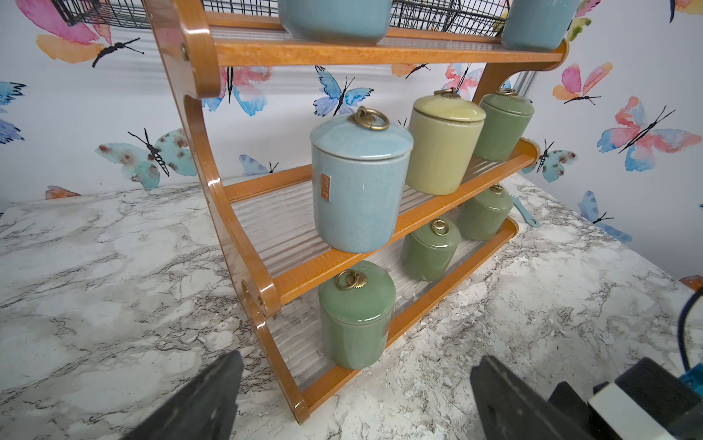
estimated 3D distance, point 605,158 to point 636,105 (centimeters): 11.4
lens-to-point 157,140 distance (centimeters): 43.5
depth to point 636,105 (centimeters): 54.5
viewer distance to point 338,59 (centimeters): 14.6
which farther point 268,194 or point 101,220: point 101,220
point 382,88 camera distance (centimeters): 56.1
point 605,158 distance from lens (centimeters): 60.8
